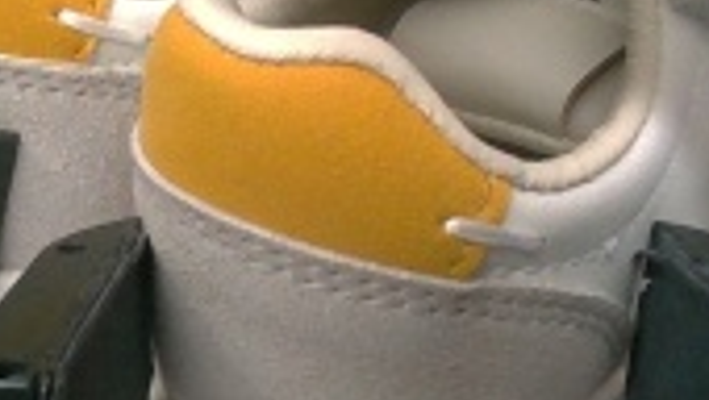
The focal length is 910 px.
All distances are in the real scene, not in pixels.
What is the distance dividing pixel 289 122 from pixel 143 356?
30mm

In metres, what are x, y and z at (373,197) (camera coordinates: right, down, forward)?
(0.001, 0.000, 0.079)

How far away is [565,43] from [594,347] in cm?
3.5

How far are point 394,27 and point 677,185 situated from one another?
42 mm

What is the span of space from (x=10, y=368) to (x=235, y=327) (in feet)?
0.078

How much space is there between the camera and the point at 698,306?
86 mm

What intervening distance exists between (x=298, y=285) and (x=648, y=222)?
0.123 feet

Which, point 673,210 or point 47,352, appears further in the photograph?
point 673,210

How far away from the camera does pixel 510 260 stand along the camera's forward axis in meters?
0.082

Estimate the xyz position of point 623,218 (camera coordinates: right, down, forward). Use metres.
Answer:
(0.026, 0.002, 0.088)

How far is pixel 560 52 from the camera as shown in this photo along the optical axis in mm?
104

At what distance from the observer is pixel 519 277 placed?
0.083m

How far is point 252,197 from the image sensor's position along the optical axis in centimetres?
8.0

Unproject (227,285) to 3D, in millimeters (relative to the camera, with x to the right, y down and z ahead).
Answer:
(-12, 8, 84)

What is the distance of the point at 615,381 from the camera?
0.099 m

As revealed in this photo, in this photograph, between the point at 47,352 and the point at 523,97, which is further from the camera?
the point at 523,97

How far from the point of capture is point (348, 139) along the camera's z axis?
77 millimetres

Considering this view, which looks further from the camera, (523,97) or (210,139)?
(523,97)

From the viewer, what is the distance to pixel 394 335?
8.3cm

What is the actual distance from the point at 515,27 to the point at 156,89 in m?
0.045

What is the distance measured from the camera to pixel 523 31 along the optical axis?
0.108m
